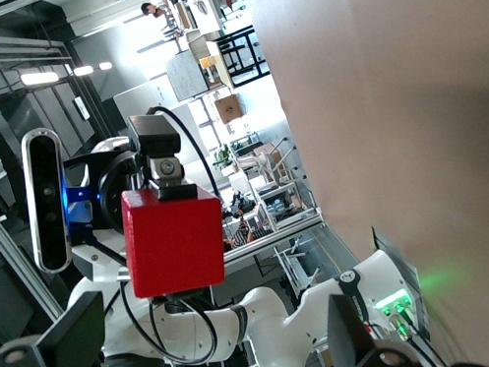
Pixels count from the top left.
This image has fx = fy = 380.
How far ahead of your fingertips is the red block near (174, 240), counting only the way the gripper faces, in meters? The along-axis distance from the fingertips to the red block near (174, 240) works out to 0.083m.
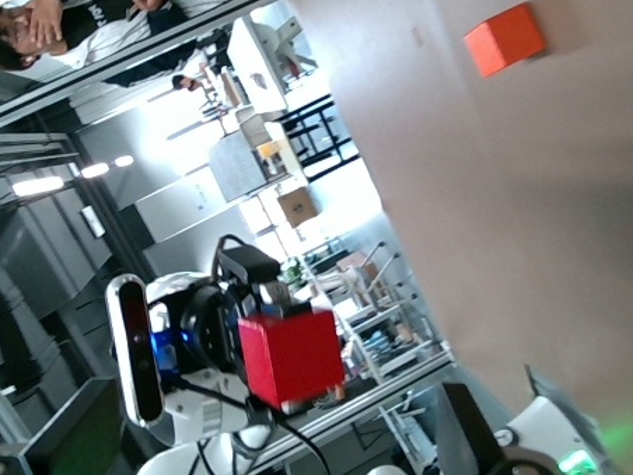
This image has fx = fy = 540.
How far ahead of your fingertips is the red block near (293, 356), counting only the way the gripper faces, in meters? The along-axis distance from the fingertips to the red block near (293, 356) works out to 0.137m.
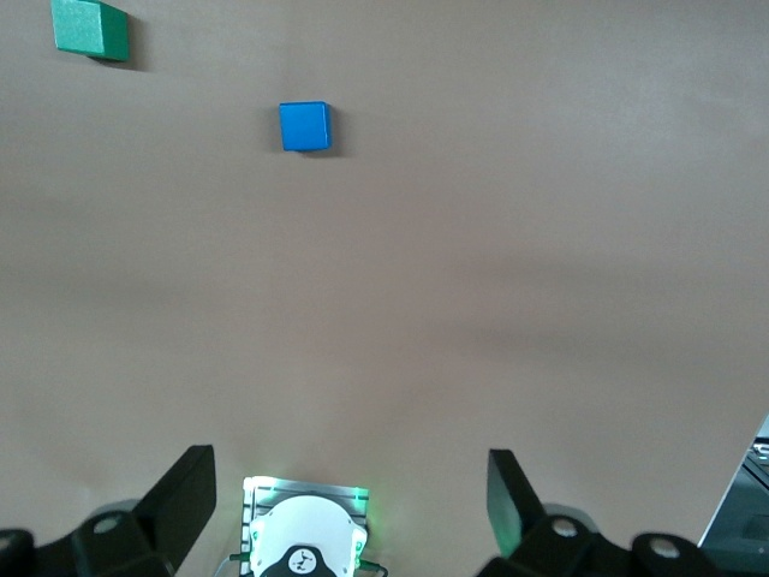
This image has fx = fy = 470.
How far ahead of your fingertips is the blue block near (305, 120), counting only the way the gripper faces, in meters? The along-axis distance from the fingertips to the blue block near (305, 120) works out to 0.363m.
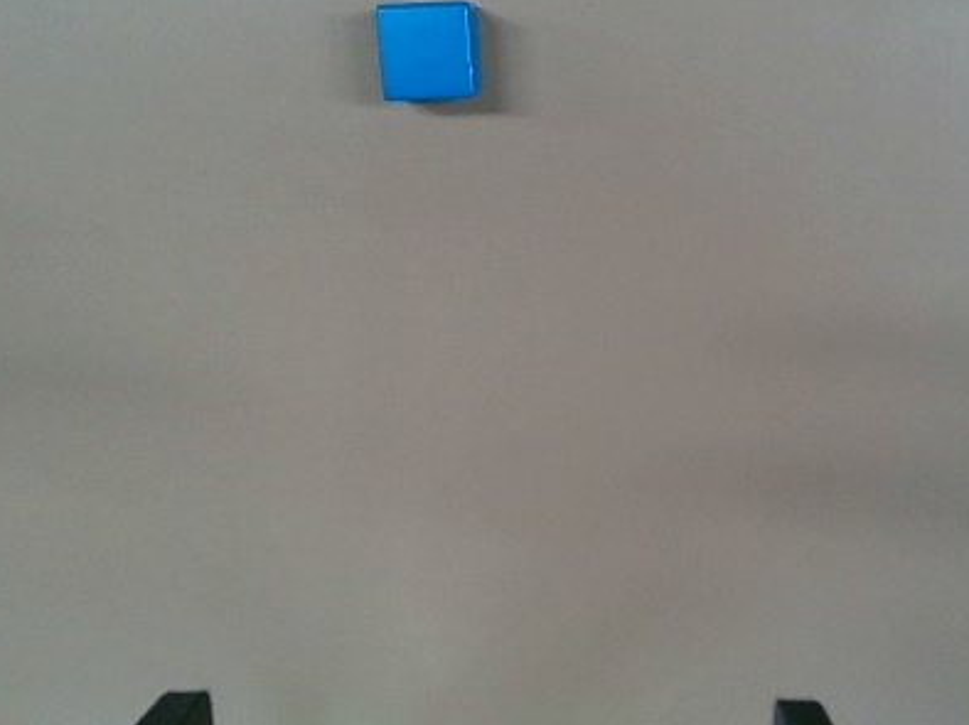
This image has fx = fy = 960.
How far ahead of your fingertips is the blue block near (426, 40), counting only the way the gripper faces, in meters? The along-axis distance from the fingertips to the blue block near (426, 40) works out to 0.365m.
